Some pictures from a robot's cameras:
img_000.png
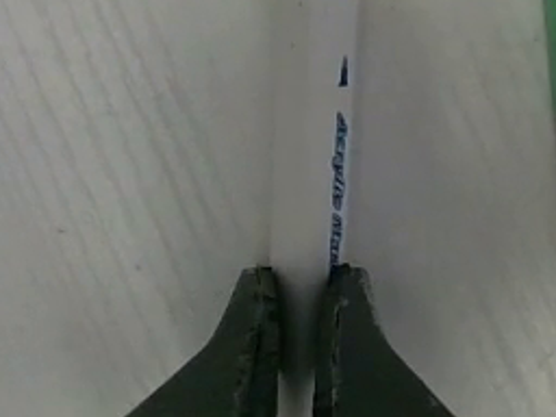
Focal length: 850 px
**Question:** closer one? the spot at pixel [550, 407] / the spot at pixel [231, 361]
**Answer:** spot at pixel [231, 361]

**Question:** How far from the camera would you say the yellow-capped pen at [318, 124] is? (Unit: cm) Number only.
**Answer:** 13.8

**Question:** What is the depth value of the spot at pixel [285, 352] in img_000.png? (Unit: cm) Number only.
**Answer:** 10.6

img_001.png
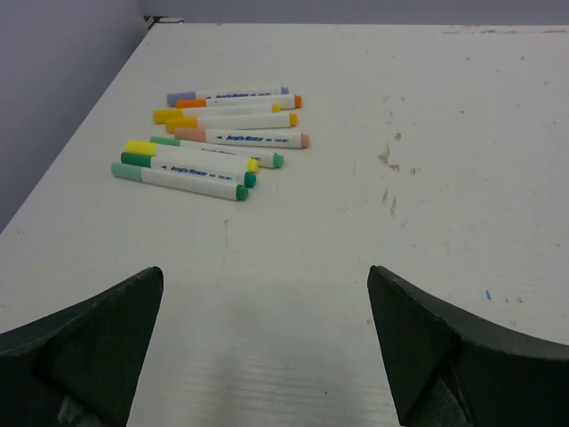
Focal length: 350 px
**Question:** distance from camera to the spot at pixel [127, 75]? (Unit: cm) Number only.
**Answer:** 39.2

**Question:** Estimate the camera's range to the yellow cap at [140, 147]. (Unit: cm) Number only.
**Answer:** 30.4

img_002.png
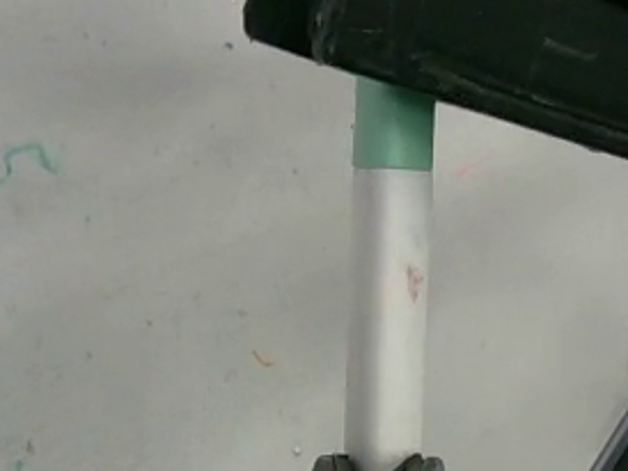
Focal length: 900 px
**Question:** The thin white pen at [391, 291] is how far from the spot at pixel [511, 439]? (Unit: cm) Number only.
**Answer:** 28.6

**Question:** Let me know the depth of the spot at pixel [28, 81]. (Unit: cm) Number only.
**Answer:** 25.6

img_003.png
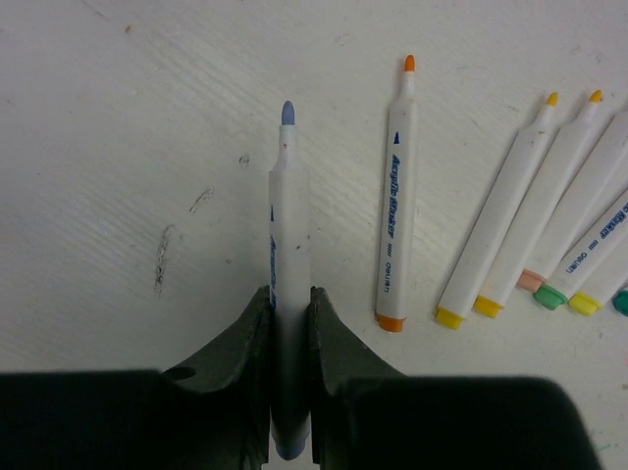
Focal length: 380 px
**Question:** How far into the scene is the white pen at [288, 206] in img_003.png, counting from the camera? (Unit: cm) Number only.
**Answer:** 11.2

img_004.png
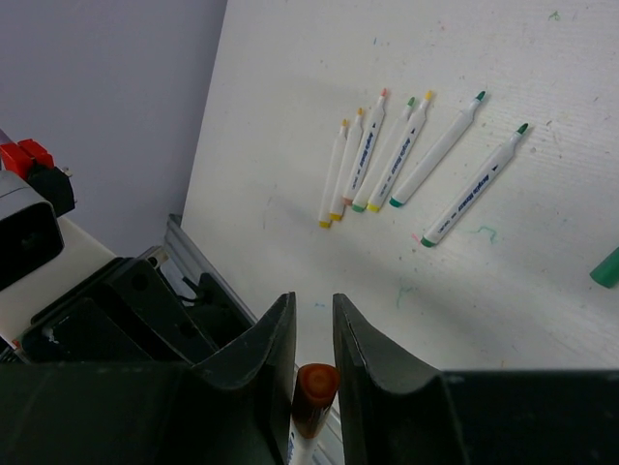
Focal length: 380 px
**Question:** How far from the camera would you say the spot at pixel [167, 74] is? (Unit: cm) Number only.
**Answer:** 62.7

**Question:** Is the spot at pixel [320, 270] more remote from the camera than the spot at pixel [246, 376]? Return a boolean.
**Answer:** true

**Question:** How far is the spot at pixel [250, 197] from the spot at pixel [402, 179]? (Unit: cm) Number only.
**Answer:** 25.9

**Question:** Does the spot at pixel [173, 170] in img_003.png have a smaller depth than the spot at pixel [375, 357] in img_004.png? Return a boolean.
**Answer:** false

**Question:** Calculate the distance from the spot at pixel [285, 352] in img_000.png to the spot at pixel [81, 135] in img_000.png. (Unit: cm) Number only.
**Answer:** 6.7

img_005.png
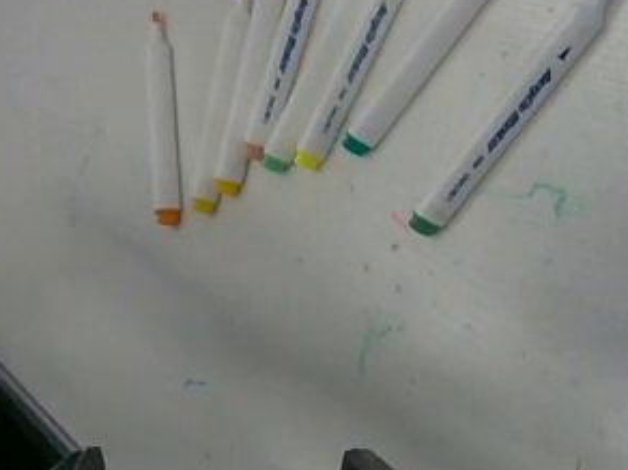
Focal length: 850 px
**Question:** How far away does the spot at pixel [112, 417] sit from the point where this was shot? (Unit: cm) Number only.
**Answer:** 45.4

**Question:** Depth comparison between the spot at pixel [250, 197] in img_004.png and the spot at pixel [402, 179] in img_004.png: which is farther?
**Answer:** spot at pixel [250, 197] in img_004.png

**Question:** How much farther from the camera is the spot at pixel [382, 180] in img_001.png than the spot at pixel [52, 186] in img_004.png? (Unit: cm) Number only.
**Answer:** 11.4

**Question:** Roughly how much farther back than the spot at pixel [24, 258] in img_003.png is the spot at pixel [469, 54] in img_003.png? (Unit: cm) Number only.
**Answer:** 2.3

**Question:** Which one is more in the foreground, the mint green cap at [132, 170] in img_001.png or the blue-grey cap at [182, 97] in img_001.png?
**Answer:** mint green cap

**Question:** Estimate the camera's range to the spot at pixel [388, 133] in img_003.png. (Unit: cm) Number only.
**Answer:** 16.0

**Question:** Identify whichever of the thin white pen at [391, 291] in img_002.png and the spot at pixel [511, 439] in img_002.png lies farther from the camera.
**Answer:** spot at pixel [511, 439] in img_002.png

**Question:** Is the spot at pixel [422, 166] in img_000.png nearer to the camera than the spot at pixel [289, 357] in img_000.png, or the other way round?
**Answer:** spot at pixel [289, 357] in img_000.png

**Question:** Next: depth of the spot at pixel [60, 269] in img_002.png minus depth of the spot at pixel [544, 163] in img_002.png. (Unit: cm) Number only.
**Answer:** -25.4

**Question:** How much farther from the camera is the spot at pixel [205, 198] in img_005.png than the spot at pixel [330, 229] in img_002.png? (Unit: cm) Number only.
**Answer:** 6.7

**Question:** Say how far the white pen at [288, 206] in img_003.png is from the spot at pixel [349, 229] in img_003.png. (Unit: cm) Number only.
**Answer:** 5.4

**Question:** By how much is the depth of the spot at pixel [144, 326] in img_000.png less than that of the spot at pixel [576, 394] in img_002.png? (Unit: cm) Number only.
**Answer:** 30.1

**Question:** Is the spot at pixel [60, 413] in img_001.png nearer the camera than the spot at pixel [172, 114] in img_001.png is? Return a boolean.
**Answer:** true

